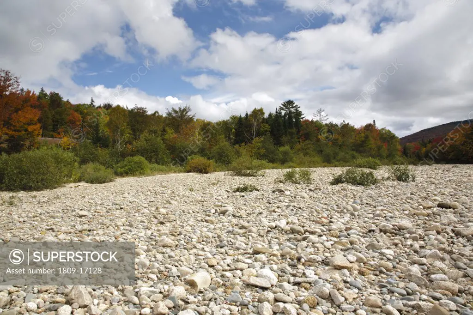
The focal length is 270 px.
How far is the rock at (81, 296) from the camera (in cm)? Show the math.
Edges: (67, 298), (92, 298)
Real size ≈ 20.9 cm
Size in the image = 92 - 67 = 25 px
Distance = focal length · real size / size in the image = 270 · 20.9 / 25 = 225.7 cm
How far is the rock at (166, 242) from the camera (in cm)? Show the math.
Edges: (158, 240), (175, 244)
Real size ≈ 24.8 cm
Size in the image = √((175 - 158)² + (244 - 240)²) = 17 px
Distance = focal length · real size / size in the image = 270 · 24.8 / 17 = 393.9 cm
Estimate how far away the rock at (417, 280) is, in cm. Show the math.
Edges: (406, 273), (428, 285)
Real size ≈ 25.4 cm
Size in the image = √((428 - 406)² + (285 - 273)²) = 25 px
Distance = focal length · real size / size in the image = 270 · 25.4 / 25 = 274.3 cm
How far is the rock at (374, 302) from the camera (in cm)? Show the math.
Edges: (363, 302), (382, 303)
Real size ≈ 16.2 cm
Size in the image = √((382 - 363)² + (303 - 302)²) = 19 px
Distance = focal length · real size / size in the image = 270 · 16.2 / 19 = 230.2 cm
